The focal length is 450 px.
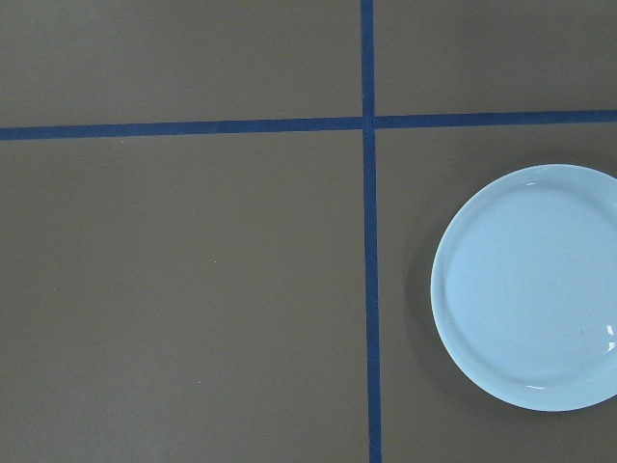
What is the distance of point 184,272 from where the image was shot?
14.74 inches

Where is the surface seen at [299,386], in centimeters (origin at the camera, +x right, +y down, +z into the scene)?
(-0.7, 12.0, 37.3)

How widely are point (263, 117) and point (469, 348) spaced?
0.813 feet

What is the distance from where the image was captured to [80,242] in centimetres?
37.7

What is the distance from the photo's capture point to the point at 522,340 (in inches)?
14.19

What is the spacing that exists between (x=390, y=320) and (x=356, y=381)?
0.057m

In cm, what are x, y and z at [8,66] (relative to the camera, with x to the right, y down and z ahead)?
(-24.9, -14.4, 37.6)

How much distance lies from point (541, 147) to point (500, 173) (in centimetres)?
3.8

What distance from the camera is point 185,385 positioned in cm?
37.6

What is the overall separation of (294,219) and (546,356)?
0.228 meters

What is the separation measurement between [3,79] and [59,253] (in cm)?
15.2

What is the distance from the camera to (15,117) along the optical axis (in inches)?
14.82

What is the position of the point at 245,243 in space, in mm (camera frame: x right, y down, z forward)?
(-51, 3, 373)

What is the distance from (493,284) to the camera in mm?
362

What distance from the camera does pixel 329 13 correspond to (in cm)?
36.7

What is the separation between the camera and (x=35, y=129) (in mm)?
376

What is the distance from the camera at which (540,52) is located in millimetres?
362

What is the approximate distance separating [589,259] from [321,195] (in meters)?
0.218
